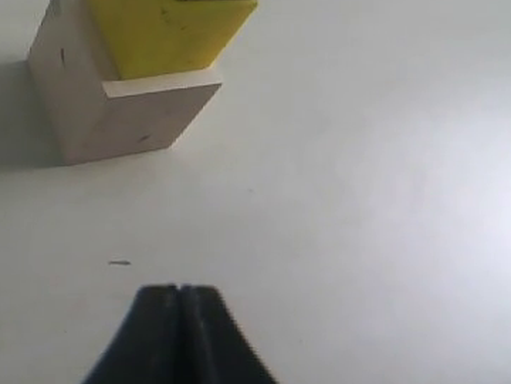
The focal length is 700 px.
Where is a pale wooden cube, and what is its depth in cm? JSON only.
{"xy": [105, 118], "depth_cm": 39.2}
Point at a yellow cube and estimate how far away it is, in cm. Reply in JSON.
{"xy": [156, 33], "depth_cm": 35.2}
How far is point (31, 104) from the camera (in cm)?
44.3
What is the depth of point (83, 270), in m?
0.40
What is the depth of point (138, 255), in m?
0.42
